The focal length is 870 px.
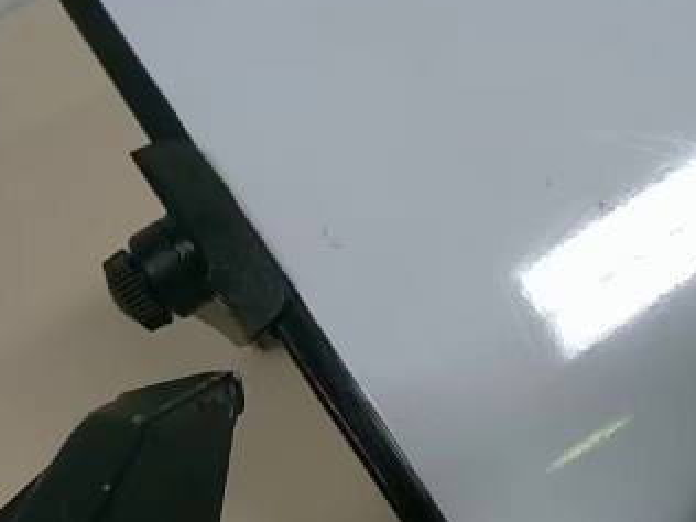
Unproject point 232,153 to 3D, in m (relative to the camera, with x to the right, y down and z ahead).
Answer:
(-0.016, -0.015, 0.130)

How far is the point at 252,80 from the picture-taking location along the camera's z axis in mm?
133

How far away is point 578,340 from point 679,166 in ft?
0.10

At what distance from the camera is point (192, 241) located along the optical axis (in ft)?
0.40

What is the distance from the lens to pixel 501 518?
10.8 cm

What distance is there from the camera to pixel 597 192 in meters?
0.12

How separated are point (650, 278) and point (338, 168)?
0.154 feet

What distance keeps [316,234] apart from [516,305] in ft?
0.10

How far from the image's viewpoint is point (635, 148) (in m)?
0.12

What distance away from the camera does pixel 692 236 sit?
11.9 cm

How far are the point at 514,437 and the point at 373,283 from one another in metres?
0.03

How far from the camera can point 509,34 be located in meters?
0.13

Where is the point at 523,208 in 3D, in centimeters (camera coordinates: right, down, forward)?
(2.5, -0.8, 12.3)

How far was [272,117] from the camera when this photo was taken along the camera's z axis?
13.1cm

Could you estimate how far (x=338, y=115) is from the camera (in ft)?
0.43

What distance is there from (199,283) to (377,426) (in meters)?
0.03

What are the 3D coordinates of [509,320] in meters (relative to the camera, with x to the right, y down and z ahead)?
(0.022, 0.008, 0.118)

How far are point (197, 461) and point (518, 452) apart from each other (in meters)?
0.04
